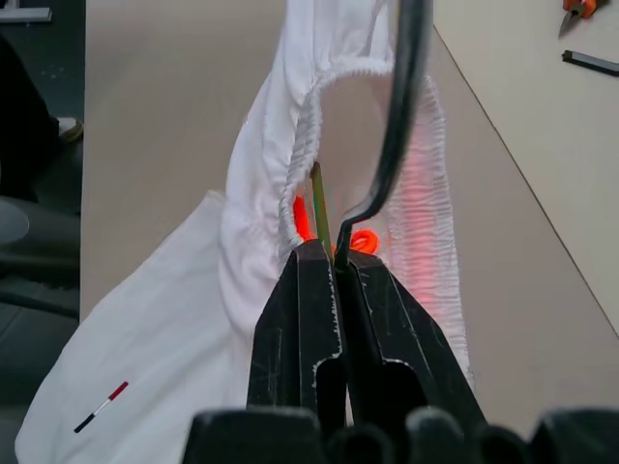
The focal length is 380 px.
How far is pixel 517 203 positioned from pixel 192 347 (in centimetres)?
29.0

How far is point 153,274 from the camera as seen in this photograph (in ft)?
0.918

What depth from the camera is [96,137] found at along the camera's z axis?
1.091 ft

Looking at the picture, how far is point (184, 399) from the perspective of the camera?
241mm

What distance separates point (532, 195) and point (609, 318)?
4.49 inches

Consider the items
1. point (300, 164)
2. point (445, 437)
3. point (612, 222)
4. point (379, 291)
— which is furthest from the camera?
point (612, 222)

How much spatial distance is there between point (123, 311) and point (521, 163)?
0.358 m

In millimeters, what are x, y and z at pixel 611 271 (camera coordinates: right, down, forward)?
(260, 39, 319)

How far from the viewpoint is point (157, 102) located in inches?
14.02

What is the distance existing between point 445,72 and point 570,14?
18.0cm

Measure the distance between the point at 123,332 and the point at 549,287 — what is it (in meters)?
0.324

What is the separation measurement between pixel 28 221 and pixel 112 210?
20.3cm

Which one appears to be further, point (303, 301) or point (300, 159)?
point (300, 159)

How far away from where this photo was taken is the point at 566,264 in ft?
1.031

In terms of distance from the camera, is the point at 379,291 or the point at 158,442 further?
the point at 158,442

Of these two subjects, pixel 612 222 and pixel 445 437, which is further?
pixel 612 222

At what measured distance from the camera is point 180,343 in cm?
25.8

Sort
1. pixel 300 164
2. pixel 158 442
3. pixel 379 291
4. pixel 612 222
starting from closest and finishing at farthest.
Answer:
pixel 379 291 < pixel 300 164 < pixel 158 442 < pixel 612 222

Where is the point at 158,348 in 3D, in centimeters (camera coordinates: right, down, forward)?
(-9.8, 8.3, 25.6)

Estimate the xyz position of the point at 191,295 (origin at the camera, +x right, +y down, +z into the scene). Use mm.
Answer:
(-81, 50, 275)

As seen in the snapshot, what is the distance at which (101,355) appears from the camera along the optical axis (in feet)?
0.831

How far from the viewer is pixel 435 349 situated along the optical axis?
2.42 inches

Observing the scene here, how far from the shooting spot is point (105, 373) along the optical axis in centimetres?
24.9
